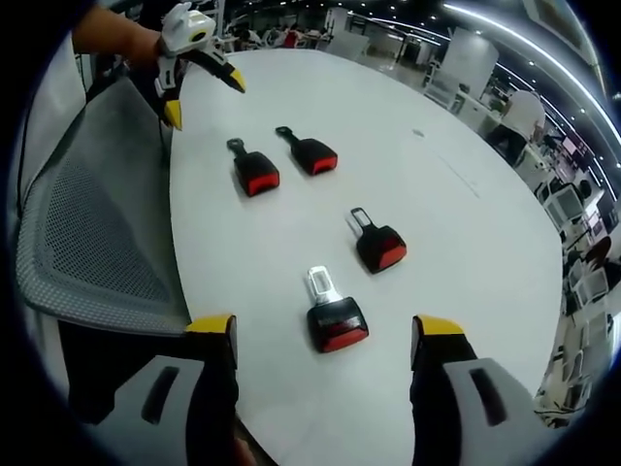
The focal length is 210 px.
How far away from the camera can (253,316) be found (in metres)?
0.191

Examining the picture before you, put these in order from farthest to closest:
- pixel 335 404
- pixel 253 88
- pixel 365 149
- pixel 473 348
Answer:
pixel 253 88
pixel 365 149
pixel 473 348
pixel 335 404

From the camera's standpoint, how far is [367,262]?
0.780 feet

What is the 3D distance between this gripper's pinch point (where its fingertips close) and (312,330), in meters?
0.068

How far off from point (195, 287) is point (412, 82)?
312.5cm

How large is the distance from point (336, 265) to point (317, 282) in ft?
0.107

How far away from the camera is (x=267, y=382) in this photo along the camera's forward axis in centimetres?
15.5

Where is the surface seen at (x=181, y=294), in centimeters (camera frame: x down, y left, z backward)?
(6.9, 15.0, -18.7)

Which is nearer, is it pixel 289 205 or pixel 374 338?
pixel 374 338

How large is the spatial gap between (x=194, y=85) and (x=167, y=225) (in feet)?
2.329

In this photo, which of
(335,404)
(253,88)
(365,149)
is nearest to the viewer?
(335,404)

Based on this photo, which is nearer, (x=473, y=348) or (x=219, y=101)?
(x=473, y=348)

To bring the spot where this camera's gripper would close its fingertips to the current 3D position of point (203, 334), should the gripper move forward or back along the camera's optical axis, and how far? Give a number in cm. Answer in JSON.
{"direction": "back", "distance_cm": 5.0}

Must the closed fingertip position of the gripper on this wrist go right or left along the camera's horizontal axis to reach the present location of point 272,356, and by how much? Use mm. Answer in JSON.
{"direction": "left", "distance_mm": 47}

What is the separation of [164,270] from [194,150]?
24.0 cm

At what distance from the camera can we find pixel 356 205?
30.2 cm

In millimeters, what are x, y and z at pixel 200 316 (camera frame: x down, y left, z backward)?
(87, 120, -177)

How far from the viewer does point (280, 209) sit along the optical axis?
0.898ft

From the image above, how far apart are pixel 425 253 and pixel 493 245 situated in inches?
8.96

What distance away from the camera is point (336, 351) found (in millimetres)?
183

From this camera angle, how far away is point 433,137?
1.706ft

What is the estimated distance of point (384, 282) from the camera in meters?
0.237

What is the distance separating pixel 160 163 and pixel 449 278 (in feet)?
1.755

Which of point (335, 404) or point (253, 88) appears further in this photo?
point (253, 88)

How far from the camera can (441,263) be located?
26.9cm

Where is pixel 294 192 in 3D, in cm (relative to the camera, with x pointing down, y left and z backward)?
(-5.9, 3.2, -29.5)

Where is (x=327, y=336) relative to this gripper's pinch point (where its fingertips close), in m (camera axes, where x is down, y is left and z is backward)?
(0.032, -0.006, -0.046)
